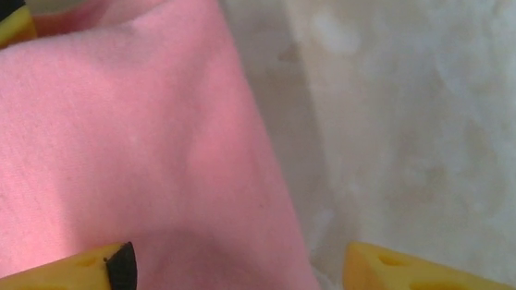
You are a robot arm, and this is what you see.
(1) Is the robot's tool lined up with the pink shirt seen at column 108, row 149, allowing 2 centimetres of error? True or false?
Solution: false
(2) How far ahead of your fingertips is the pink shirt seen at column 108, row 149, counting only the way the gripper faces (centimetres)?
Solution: 4.2 centimetres
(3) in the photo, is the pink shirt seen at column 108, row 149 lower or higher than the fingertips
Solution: higher
